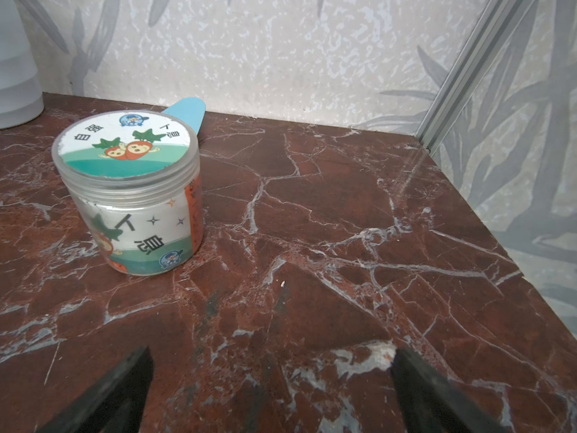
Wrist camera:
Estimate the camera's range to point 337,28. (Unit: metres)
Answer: 0.368 metres.
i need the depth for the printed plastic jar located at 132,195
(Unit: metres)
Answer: 0.132 metres.
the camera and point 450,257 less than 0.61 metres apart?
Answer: Yes.
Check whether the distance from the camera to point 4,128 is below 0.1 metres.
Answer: No.
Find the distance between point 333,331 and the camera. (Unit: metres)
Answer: 0.186 metres.
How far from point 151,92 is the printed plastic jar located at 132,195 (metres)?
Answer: 0.343 metres.
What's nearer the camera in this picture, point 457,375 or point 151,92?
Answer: Point 457,375.
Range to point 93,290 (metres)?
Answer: 0.169 metres.
